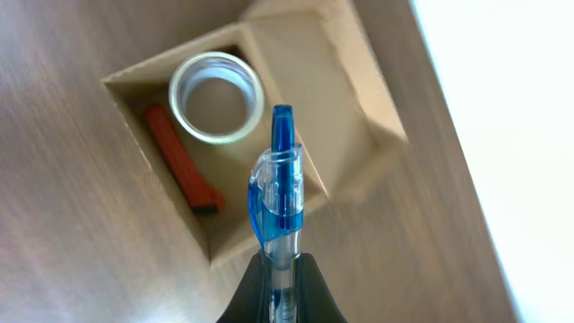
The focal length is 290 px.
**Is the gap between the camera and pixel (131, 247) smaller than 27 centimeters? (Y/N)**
N

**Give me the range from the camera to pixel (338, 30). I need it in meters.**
0.353 meters

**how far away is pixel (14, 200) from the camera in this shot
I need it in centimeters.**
31.1 centimeters

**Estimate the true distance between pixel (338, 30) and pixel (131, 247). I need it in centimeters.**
35.9 centimeters

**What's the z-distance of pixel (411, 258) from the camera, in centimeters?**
45.1 centimeters

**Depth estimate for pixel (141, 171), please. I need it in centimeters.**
34.4 centimeters

